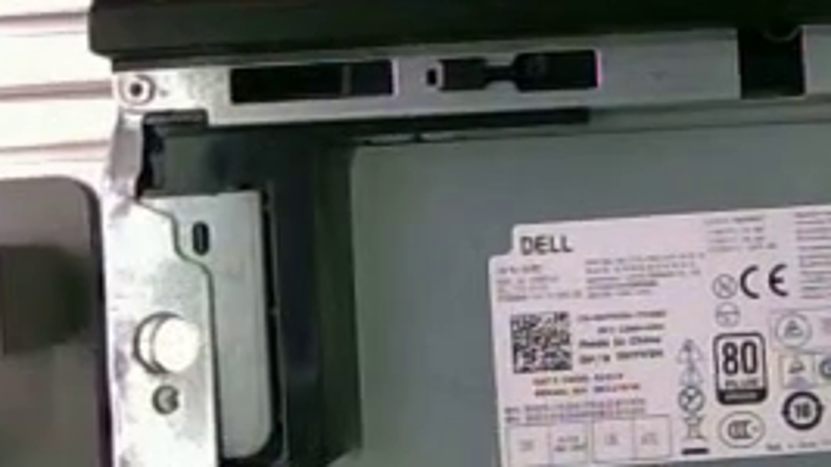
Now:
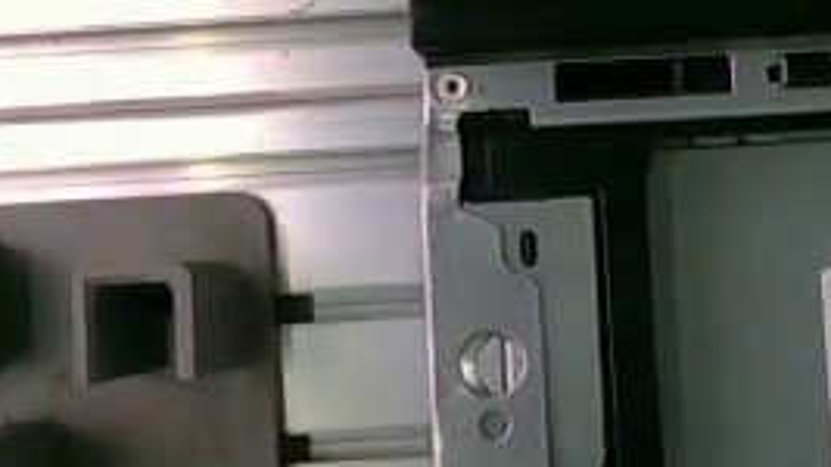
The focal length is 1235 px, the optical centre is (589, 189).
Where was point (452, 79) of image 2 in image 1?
[136, 82]
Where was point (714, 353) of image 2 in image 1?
[389, 333]
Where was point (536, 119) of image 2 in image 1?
[214, 119]
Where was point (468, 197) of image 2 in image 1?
[145, 191]
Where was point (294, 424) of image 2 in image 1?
hidden
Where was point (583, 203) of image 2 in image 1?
[252, 197]
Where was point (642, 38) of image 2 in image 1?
[311, 45]
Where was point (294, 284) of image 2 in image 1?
hidden
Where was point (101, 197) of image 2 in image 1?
out of view
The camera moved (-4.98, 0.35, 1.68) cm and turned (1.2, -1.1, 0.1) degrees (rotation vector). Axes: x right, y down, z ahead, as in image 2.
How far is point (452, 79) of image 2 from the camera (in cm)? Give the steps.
Match in image 1: (136, 82)
Lens distortion: small
Corrected for the turn = (136, 82) rotated by (-1.2, 1.1, -0.1) degrees = (163, 109)
Parallax in x = 163 − 452 = -289 px
Pixels from centre = 163 − 589 = -426 px
Depth = (focal length × move right − pixels from centre × move ahead) ÷ parallax = (1235 × (-4.98) − (-426) × 1.68) ÷ (-289) = (-6150.3 − (-715.68)) ÷ (-289) = -5434.62 ÷ (-289) = 18.8 cm
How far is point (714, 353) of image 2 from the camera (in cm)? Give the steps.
Match in image 1: (389, 333)
Lens distortion: small
Corrected for the turn = (389, 333) rotated by (-1.2, 1.1, -0.1) degrees = (413, 359)
Parallax in x = 413 − 714 = -301 px
Pixels from centre = 413 − 589 = -176 px
Depth = (focal length × move right − pixels from centre × move ahead) ÷ parallax = (1235 × (-4.98) − (-176) × 1.68) ÷ (-301) = (-6150.3 − (-295.68)) ÷ (-301) = -5854.62 ÷ (-301) = 19.5 cm
